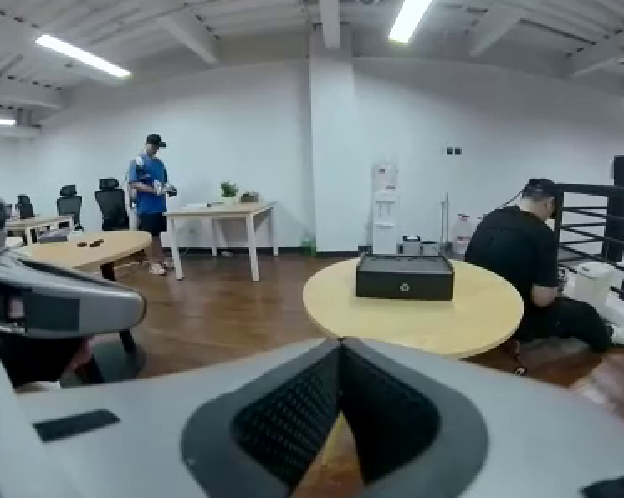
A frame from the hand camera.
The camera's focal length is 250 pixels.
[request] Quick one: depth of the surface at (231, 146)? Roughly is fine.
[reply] 3.2 m.
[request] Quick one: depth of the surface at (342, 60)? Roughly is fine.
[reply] 2.6 m.
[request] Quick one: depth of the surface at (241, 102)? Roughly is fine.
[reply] 3.0 m.
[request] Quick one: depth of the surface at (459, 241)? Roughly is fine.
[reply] 3.0 m.
